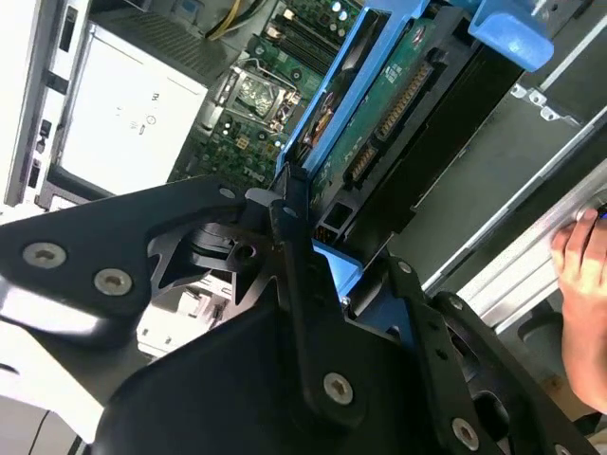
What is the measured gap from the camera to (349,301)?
5.09 inches

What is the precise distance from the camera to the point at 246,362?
0.069 metres

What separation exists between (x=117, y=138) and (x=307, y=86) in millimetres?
196

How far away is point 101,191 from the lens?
0.296m

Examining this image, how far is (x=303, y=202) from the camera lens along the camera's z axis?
0.130 m

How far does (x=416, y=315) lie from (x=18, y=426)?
1469 mm

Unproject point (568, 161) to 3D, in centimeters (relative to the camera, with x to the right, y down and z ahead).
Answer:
(18.9, -4.5, 26.3)

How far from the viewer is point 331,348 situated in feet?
0.233

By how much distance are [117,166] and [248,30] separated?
0.616 feet

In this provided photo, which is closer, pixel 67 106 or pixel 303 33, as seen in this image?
pixel 67 106

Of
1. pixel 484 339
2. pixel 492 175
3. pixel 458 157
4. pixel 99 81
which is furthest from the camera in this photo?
pixel 458 157

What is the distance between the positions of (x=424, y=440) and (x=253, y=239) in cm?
6.6

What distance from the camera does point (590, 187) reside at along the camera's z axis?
0.464 m

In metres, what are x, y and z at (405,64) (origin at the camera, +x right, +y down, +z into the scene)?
(0.030, -0.047, 0.109)

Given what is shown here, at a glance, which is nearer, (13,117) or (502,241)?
(13,117)

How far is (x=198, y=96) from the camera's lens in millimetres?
254

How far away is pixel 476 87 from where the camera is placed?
10.1 centimetres

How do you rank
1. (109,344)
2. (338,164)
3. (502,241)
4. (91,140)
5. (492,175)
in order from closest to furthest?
(109,344)
(338,164)
(91,140)
(502,241)
(492,175)

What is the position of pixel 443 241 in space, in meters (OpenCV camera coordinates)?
(0.130, 0.014, 0.345)

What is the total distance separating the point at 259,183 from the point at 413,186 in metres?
0.342

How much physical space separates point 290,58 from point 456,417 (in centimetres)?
36.3

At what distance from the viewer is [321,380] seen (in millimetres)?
64
